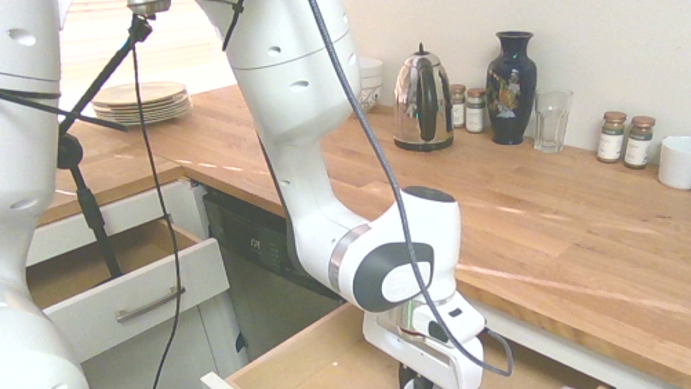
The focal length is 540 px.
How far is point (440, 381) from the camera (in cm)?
71.4
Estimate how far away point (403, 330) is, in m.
0.718
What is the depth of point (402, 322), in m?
0.696
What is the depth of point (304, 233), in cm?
64.3
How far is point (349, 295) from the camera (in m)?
0.605
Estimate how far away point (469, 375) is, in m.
0.679
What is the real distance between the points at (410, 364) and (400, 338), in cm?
3.9
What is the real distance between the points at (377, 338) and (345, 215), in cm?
21.4
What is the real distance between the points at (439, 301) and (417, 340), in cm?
7.9
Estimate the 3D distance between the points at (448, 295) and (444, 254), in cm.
6.3
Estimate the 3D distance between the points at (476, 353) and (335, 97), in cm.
36.5
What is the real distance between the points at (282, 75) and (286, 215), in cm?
23.2
